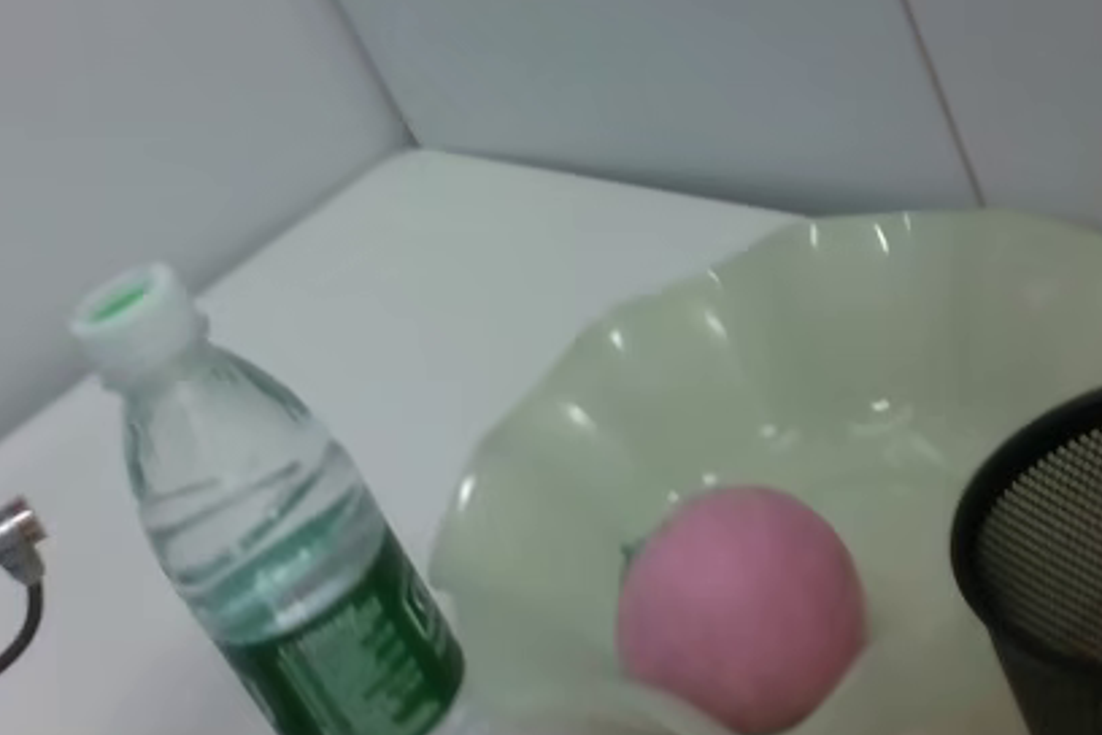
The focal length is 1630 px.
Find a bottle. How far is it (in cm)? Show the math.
Position in the image: (290, 595)
Endpoints: (186, 604), (369, 489)
Size in the image = sqrt((369 - 186)^2 + (604 - 489)^2) = 216 px
Real size ≈ 5.8 cm
Distance from the camera = focal length * real size / size in the image = 1630 * 5.8 / 216 = 43.8 cm
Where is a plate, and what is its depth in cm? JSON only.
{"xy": [892, 414], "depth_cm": 51.7}
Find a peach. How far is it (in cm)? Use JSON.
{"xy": [744, 606], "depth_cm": 41.4}
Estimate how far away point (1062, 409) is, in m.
0.337
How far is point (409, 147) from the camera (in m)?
0.952
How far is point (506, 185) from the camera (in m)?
0.839
